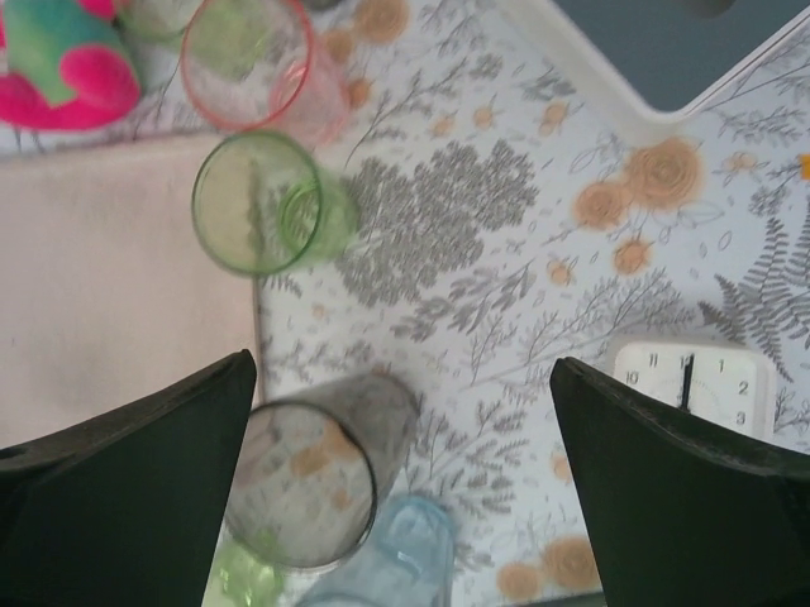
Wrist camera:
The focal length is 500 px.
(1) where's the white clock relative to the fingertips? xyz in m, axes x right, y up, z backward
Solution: (0.170, -0.027, -0.138)
